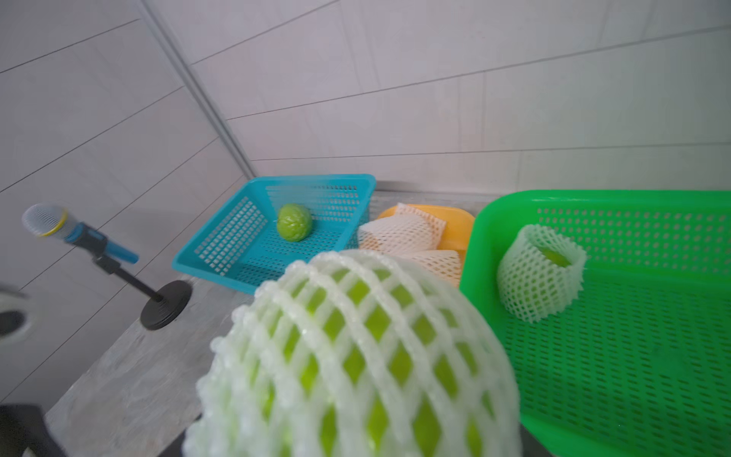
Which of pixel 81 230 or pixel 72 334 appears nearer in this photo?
pixel 81 230

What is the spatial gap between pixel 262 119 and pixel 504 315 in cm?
65.3

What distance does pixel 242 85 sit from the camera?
603mm

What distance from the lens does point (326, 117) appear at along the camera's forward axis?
55.5 cm

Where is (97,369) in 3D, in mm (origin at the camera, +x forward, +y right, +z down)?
(522, -525, 242)

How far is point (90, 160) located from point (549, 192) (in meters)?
0.83

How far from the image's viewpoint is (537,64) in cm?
34.1

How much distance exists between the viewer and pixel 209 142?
2.373ft

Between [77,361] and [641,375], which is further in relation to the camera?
[77,361]

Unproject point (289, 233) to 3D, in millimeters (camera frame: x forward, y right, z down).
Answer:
(530, -134, -17)

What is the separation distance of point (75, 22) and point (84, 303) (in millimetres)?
530

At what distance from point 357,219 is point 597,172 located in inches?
14.86

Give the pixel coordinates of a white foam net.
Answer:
(356, 356)

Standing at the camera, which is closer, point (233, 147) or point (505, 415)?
point (505, 415)

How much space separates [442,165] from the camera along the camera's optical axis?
19.95 inches

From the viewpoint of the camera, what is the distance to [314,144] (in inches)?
24.63

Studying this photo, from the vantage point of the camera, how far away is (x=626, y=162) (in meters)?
0.37

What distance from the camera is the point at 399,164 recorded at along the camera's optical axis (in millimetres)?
551
